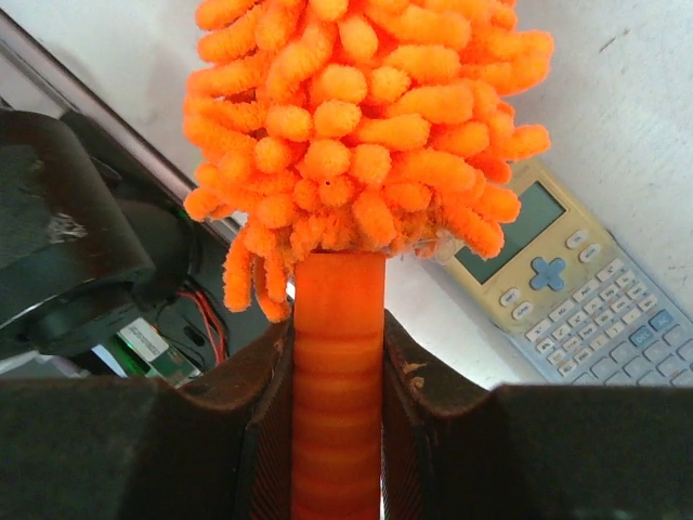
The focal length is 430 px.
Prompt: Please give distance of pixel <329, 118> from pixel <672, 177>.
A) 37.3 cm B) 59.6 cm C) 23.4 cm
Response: C)

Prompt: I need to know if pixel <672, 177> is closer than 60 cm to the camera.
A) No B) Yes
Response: B)

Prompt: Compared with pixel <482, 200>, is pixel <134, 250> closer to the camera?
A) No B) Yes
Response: A)

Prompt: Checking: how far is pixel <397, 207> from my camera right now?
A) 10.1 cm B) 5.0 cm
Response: A)

